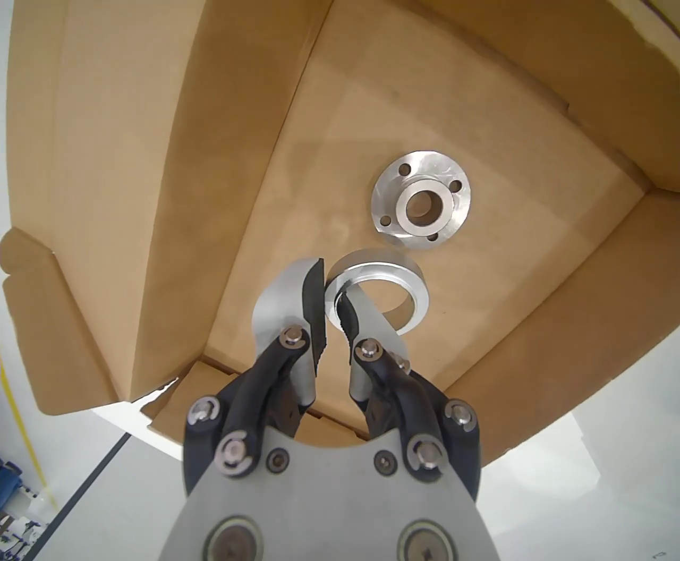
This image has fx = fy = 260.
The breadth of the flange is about 6 centimetres.
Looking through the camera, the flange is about 15 centimetres away.
